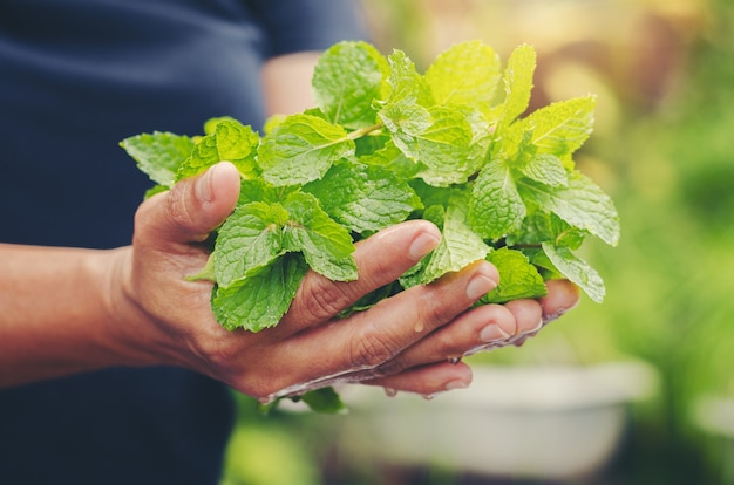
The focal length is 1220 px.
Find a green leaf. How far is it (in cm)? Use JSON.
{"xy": [364, 196], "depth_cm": 47.7}
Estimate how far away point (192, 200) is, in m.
0.455
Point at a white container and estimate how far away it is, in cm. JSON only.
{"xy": [502, 421], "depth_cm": 100.4}
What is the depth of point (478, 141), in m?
0.496
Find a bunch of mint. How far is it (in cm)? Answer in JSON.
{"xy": [399, 178], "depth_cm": 48.0}
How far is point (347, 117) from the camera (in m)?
0.509
